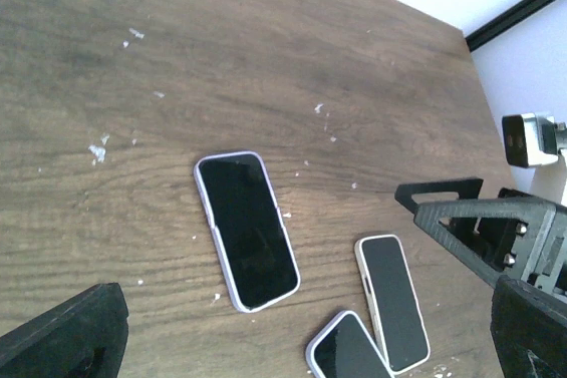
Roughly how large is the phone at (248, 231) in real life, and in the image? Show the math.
Real size ≈ 15.3 cm
Opposite edges: (225, 154), (270, 304)
Size in pixels = √((270 - 225)² + (304 - 154)²) = 157 px
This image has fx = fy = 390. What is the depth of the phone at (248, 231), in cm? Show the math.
Distance from the camera = focal length · real size / size in pixels = 390 · 15.3 / 157 = 38.0 cm
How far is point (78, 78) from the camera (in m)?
0.350
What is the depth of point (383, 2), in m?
0.743
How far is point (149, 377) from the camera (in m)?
0.299
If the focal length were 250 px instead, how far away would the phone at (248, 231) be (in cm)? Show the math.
Distance from the camera = focal length · real size / size in pixels = 250 · 15.3 / 157 = 24.4 cm
